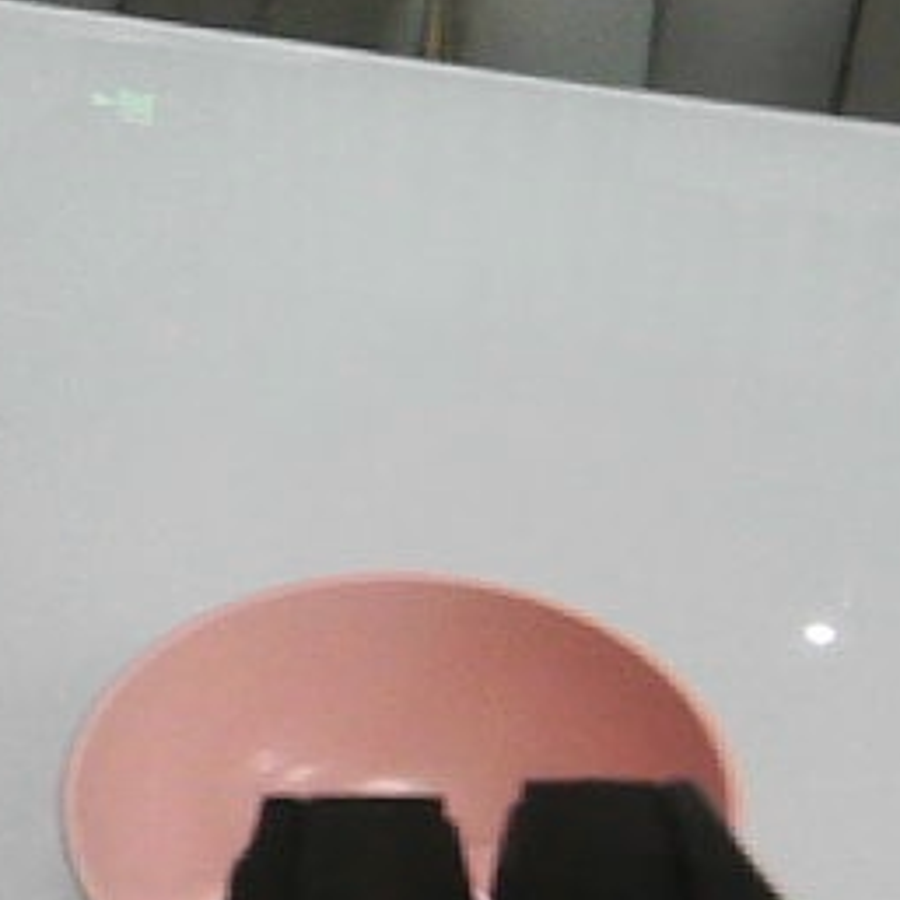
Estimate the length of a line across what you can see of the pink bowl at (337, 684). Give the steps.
Physical size ~ 13.2 cm
Edges: (71, 847), (642, 655)
Apparent size = sqrt((642 - 71)**2 + (847 - 655)**2) = 602 px
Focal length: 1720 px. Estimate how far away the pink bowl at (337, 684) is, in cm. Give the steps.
Distance from the camera = focal length * physical size / apparent size = 1720 * 13.2 / 602 = 37.7 cm
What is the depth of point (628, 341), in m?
0.635
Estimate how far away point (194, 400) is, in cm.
58.0
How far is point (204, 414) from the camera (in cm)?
57.1
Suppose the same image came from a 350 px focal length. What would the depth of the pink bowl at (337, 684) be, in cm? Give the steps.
Distance from the camera = focal length * physical size / apparent size = 350 * 13.2 / 602 = 7.7 cm
